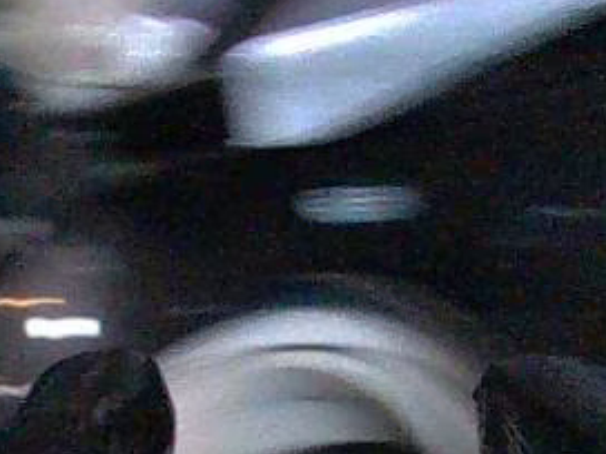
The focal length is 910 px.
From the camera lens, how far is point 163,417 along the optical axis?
0.099 meters

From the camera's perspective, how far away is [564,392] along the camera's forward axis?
0.084 m

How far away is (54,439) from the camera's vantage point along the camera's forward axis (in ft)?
0.249

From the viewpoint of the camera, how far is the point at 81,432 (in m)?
0.076
